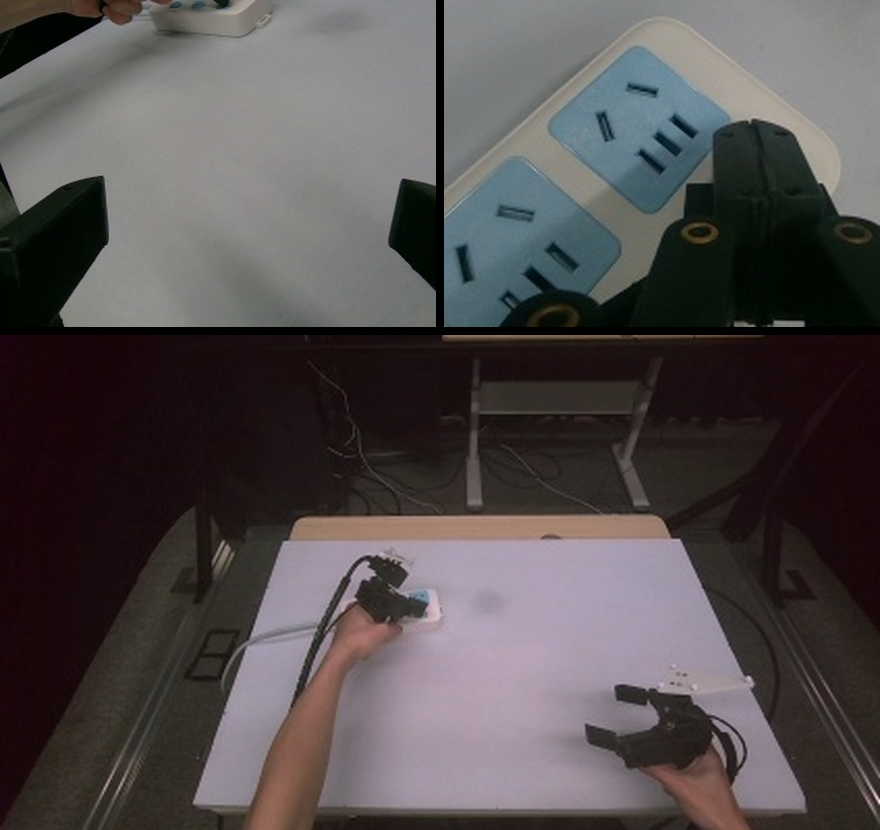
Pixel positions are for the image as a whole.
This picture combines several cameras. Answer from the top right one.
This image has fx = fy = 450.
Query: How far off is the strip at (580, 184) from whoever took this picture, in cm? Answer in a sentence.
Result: Measured from the camera, the strip at (580, 184) is 11 cm away.
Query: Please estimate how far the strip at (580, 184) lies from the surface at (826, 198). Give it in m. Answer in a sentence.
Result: A string stretched from the strip at (580, 184) to the surface at (826, 198) would measure 0.06 m.
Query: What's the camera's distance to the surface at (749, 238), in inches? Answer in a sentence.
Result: The depth of the surface at (749, 238) is 3 in.
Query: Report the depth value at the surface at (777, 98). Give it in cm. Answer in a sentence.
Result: In this image, the depth of the surface at (777, 98) is roughly 12 cm.
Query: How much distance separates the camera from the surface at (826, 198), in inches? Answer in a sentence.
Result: Relative to the camera, the surface at (826, 198) sits at a depth of 3 in.
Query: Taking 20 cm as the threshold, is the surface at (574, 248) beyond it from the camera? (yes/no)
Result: No
